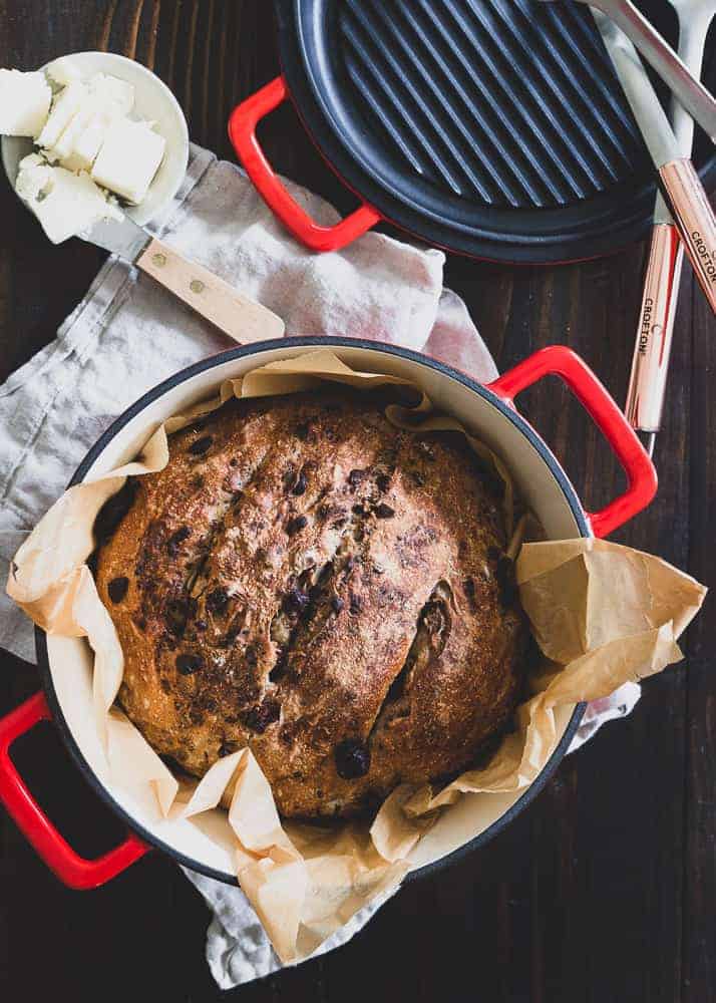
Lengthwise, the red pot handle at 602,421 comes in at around 0.087 meters.
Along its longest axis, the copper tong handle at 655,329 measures 0.106 meters.
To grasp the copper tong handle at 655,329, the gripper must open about 0.017 meters.
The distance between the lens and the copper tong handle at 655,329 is 0.726 meters.
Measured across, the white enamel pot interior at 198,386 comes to 0.251 meters.
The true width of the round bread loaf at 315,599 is 0.206 meters.
